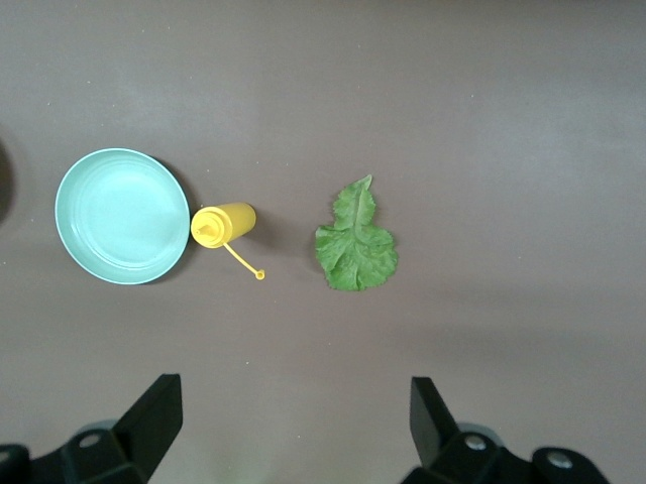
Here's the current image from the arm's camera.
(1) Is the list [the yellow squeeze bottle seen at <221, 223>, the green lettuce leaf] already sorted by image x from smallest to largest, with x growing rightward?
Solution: Yes.
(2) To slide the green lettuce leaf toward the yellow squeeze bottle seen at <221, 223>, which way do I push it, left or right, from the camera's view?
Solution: Left.
